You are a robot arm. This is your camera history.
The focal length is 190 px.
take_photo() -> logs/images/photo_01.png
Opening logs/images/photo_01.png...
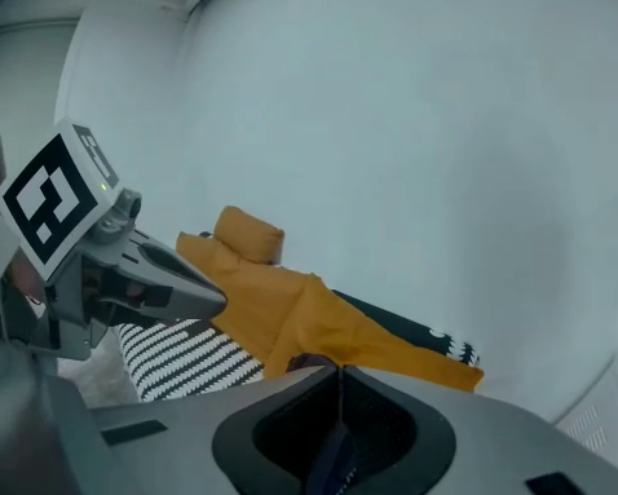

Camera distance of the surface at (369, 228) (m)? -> 0.552
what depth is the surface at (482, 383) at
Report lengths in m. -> 0.359
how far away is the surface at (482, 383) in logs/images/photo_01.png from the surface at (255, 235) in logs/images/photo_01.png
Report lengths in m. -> 0.953
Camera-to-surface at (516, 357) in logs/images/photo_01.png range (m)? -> 0.296
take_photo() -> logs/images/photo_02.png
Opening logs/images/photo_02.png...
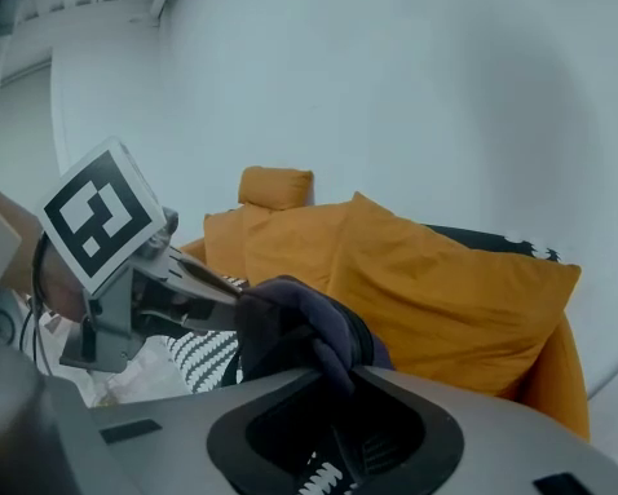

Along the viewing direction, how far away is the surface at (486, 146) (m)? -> 0.304
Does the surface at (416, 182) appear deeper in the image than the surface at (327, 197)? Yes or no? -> no
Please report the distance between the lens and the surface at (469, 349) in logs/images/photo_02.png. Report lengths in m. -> 0.238
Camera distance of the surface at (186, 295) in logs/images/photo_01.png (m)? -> 0.143
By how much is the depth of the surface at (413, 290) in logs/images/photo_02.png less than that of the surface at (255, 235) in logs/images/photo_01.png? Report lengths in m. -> 0.466
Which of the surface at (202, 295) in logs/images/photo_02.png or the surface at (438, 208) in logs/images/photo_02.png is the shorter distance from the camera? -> surface at (202, 295) in logs/images/photo_02.png
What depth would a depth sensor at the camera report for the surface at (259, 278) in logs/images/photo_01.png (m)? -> 0.651
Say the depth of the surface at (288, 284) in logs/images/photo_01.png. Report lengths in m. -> 0.595
